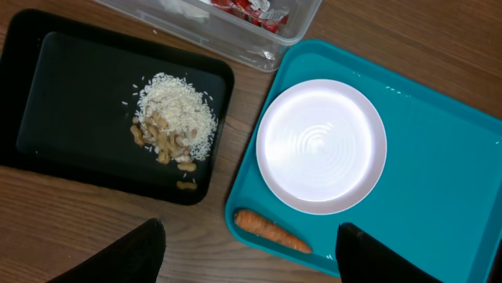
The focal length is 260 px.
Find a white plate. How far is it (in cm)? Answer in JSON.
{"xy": [321, 141], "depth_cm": 37.0}
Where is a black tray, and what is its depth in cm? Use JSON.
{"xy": [74, 64], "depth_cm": 34.0}
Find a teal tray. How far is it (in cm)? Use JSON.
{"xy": [429, 211], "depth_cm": 39.2}
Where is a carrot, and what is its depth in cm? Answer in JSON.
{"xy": [248, 220], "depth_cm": 33.6}
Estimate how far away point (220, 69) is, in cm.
35.1
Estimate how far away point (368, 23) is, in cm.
38.2
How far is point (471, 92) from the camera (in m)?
0.401
